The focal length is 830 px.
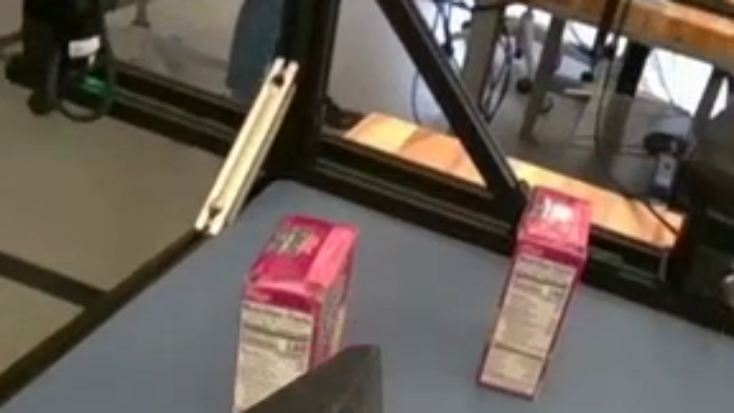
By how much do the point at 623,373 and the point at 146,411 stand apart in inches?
12.52

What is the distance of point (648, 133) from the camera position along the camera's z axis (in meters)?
2.665

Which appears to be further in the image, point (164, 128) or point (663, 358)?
point (164, 128)

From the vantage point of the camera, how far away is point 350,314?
1.944ft

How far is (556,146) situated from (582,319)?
2.092m

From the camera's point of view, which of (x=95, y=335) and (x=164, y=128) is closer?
(x=95, y=335)

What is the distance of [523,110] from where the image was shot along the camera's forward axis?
113.73 inches

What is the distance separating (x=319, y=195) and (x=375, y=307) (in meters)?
0.152

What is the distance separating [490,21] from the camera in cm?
166.7

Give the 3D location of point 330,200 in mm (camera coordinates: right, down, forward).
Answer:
(-28, -5, 724)

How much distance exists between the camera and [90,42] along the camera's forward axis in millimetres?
809

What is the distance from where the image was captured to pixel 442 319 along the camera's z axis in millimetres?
602

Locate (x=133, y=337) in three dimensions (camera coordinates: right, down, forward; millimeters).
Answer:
(-140, 82, 542)

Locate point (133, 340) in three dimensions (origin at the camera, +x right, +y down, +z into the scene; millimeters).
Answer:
(-140, 83, 540)

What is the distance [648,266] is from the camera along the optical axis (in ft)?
2.223

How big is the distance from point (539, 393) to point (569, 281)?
0.325ft

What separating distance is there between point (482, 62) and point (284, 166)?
3.480 ft

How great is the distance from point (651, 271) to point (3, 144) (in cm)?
207.1

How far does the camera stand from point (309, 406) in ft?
0.285

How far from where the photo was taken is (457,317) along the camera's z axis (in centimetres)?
60.7
